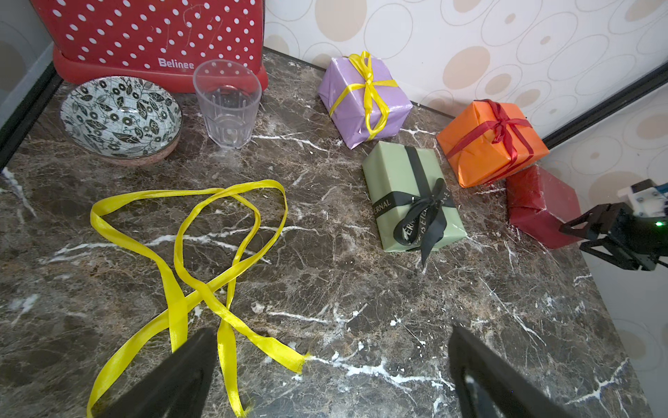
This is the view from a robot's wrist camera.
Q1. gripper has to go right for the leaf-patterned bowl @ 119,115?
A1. no

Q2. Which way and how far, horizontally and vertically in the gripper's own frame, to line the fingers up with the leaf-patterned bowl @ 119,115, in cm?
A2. It's 28.4 centimetres left and 5.1 centimetres up in the gripper's frame.

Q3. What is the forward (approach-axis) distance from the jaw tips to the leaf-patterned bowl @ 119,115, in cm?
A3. Estimated 27.0 centimetres.

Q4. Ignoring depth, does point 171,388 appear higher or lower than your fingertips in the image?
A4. In the image, point 171,388 appears lower than the fingertips.

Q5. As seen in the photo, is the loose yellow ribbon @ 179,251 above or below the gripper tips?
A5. The loose yellow ribbon @ 179,251 appears above the gripper tips in the photo.

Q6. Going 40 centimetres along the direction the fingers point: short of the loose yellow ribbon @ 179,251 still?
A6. no

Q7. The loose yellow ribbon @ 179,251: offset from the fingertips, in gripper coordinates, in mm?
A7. Measured from the fingertips in the gripper's frame, the loose yellow ribbon @ 179,251 lies 188 millimetres left, 86 millimetres down and 174 millimetres forward.

